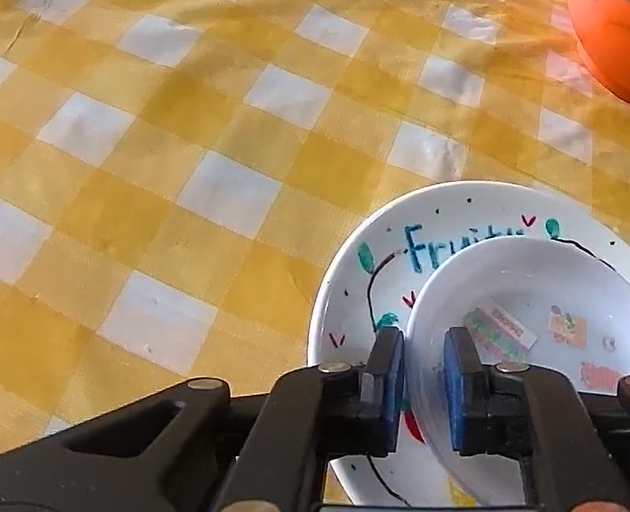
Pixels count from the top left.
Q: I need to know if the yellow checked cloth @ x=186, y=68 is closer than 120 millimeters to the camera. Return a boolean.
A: false
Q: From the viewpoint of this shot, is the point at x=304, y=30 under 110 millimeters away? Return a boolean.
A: false
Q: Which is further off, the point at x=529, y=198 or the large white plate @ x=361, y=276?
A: the point at x=529, y=198
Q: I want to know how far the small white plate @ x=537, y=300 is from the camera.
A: around 174 millimeters
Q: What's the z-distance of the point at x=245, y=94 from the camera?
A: around 223 millimeters
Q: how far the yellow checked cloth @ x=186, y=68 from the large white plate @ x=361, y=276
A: around 116 millimeters
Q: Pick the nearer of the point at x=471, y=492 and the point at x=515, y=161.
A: the point at x=471, y=492
